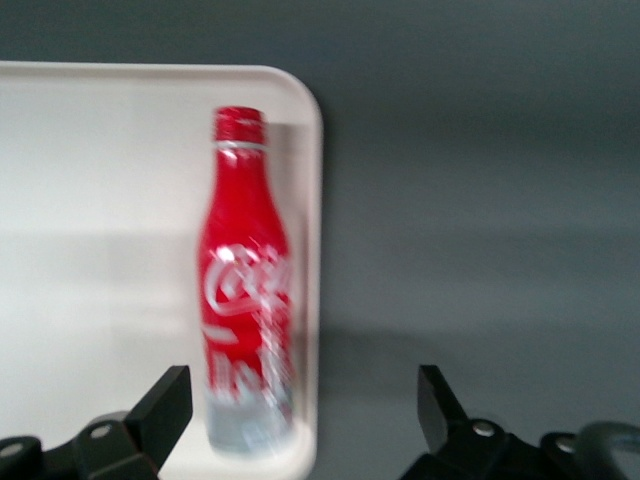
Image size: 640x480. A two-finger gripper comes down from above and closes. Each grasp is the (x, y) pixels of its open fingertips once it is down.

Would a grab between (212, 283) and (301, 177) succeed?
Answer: No

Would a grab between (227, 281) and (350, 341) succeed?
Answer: No

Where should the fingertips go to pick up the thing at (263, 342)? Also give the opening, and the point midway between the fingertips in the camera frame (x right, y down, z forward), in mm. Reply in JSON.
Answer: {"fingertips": [[193, 287], [312, 288]], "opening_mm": 71, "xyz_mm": [-43, 28, 229]}

